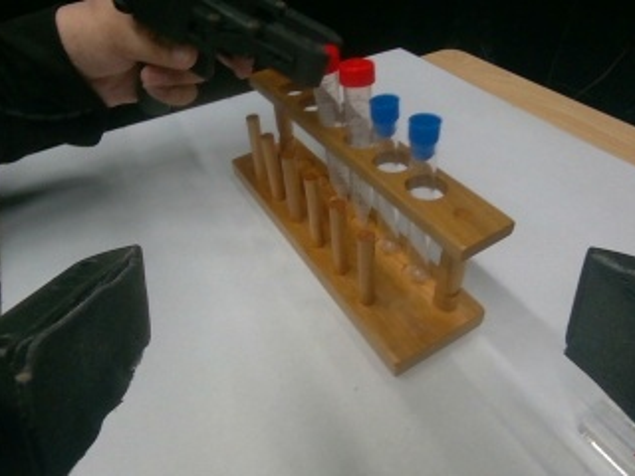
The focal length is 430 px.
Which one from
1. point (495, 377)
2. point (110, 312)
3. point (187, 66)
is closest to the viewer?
point (110, 312)

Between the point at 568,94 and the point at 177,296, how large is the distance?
152.8 cm

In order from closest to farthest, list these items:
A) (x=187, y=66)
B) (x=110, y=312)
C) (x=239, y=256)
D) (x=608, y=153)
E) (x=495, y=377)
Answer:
1. (x=110, y=312)
2. (x=495, y=377)
3. (x=187, y=66)
4. (x=239, y=256)
5. (x=608, y=153)

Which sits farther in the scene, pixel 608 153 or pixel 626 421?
pixel 608 153

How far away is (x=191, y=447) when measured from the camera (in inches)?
8.86

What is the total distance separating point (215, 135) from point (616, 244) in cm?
37.0

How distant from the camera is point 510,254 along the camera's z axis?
0.31m

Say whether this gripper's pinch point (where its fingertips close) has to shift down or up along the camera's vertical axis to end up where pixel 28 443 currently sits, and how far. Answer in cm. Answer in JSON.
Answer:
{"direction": "down", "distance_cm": 2.0}

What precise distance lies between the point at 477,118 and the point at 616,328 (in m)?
0.41

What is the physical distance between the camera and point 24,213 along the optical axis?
379mm

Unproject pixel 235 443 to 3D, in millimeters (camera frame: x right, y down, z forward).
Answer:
(-43, 108, 225)

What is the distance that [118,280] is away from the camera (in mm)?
75

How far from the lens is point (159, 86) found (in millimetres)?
288

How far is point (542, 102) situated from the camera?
1.654ft

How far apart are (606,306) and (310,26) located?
242 mm

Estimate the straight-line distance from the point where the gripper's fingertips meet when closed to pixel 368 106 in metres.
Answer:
0.17

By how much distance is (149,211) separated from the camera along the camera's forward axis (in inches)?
14.53

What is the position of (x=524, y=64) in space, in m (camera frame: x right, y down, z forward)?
(0.693, -0.581, 1.440)

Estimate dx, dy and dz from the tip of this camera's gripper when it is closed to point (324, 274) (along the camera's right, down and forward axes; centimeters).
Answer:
(-0.3, 1.8, 17.5)

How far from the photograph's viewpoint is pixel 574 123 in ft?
1.53

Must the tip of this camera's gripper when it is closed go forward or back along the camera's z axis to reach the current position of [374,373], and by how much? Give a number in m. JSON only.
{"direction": "forward", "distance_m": 0.137}

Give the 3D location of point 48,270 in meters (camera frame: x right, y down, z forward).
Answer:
(-0.205, 0.025, 0.324)

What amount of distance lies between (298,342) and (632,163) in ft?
1.21

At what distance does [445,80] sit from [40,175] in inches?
17.87

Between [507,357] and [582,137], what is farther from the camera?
[582,137]

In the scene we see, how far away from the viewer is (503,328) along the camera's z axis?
26.7 cm
